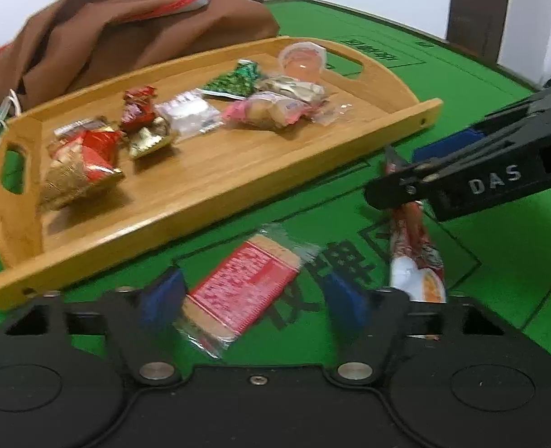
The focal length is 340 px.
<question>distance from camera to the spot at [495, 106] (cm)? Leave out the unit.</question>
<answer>34.2</answer>
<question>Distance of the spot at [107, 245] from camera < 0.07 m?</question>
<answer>No.</answer>
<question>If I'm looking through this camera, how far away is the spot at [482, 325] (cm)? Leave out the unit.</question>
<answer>7.9</answer>
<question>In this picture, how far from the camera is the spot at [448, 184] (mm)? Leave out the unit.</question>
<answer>123</answer>
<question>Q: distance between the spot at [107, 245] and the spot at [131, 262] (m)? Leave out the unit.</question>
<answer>0.024</answer>
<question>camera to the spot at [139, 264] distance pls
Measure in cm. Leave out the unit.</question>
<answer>18.6</answer>
